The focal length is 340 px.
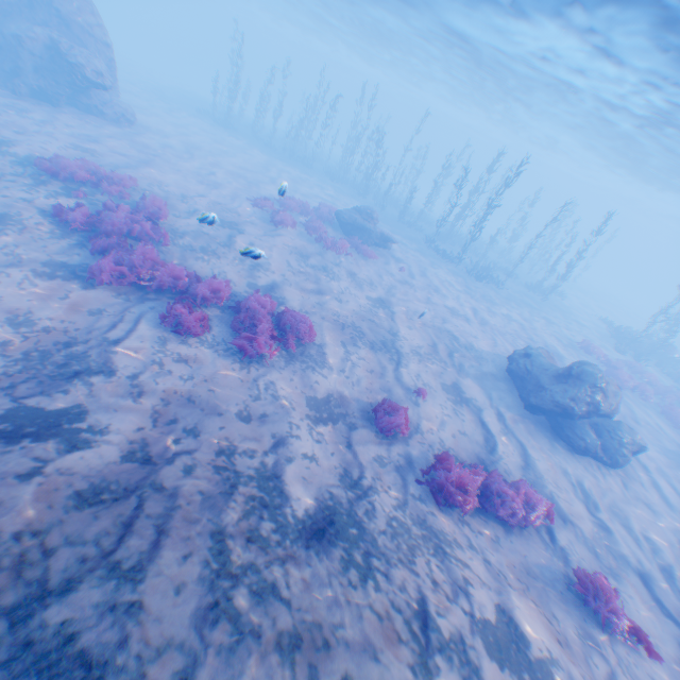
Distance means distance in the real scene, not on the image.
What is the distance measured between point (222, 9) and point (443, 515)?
10969 centimetres

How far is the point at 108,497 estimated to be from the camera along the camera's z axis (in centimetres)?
425

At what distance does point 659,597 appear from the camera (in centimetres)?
751

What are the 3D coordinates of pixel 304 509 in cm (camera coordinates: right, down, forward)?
(-56, 268, 537)

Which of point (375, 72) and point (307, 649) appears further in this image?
point (375, 72)

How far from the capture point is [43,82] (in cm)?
1766

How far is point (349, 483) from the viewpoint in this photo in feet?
21.3

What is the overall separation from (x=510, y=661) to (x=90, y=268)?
1191 cm

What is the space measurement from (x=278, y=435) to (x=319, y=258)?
36.1 ft

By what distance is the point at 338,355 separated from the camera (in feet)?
34.8

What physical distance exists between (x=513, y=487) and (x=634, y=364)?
20.1 m

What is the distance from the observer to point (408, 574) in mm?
4977

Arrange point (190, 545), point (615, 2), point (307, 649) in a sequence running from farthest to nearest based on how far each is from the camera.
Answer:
point (615, 2) > point (190, 545) > point (307, 649)

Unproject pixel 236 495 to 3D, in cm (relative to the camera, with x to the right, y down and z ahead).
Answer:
(-155, 233, 509)

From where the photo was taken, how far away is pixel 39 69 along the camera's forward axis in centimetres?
1758

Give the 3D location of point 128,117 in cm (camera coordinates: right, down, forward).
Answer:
(-1299, -1364, 2083)

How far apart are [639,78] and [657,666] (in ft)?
77.6

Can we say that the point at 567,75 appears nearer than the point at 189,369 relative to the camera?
No

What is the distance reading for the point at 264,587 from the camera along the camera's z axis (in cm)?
388

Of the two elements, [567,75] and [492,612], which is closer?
[492,612]

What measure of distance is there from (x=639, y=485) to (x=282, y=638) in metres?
13.6

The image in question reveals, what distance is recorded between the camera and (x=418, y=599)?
4.60 meters

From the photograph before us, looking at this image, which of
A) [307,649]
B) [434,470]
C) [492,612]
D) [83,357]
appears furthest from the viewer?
[434,470]
